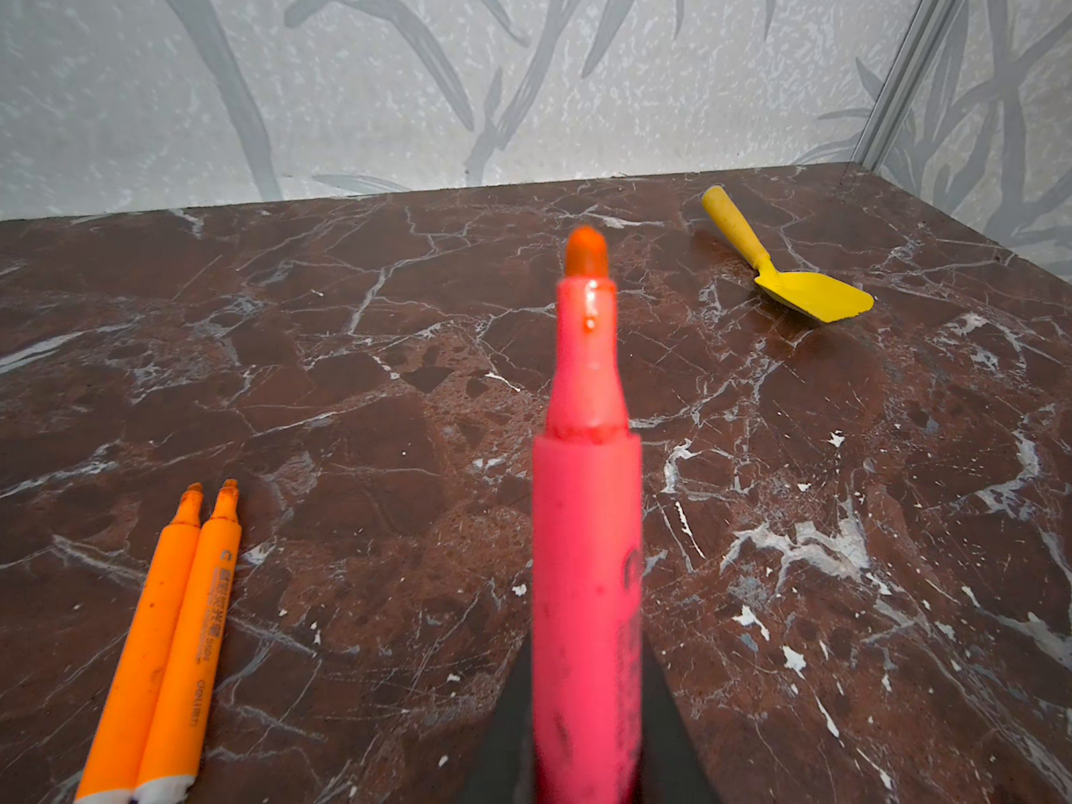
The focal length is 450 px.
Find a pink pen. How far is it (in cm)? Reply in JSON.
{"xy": [585, 447], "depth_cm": 5.5}
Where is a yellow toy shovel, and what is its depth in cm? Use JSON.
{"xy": [817, 294], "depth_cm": 38.8}
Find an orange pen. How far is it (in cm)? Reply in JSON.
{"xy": [156, 624], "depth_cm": 17.5}
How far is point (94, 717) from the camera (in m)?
0.17
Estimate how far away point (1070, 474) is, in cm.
29.2
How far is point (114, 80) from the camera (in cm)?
36.9
